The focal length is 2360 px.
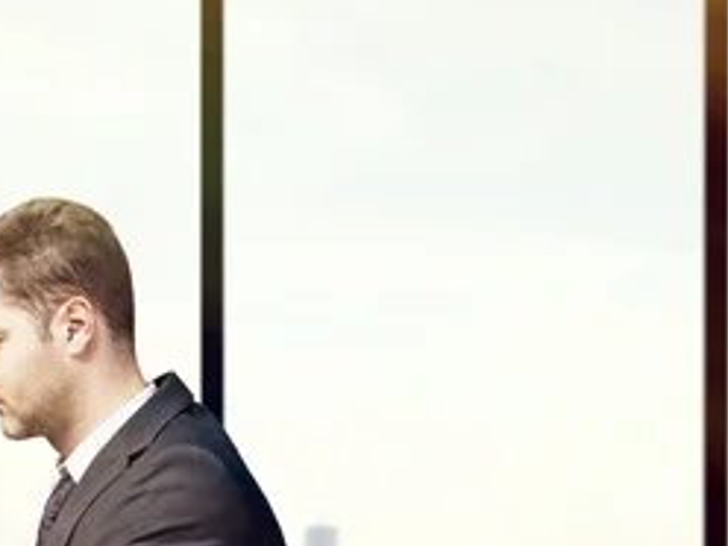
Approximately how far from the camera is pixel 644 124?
4.68 m

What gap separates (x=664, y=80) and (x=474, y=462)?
84cm

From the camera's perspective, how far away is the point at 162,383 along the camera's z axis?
273cm

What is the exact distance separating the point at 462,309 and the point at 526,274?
14 centimetres

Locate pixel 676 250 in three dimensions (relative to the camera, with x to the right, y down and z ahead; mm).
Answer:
(621, -43, 4697)

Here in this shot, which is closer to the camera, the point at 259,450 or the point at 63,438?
the point at 63,438

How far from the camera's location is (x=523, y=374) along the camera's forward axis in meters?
4.60

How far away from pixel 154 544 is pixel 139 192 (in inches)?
84.4

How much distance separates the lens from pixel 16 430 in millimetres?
2732

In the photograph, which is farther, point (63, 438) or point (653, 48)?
point (653, 48)

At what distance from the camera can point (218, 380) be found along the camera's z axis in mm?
4596

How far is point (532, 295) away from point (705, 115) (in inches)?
19.9

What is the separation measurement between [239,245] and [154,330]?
0.24 m

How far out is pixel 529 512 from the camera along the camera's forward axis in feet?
15.0

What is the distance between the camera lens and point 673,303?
469 cm

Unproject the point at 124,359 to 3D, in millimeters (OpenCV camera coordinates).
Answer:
(-279, 101, 2740)

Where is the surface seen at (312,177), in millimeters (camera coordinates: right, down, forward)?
(-100, -185, 4591)

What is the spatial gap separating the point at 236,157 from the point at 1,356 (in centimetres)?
191

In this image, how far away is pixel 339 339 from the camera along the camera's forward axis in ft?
15.0

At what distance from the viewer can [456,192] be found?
4.60m

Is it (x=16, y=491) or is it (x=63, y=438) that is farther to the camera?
(x=16, y=491)
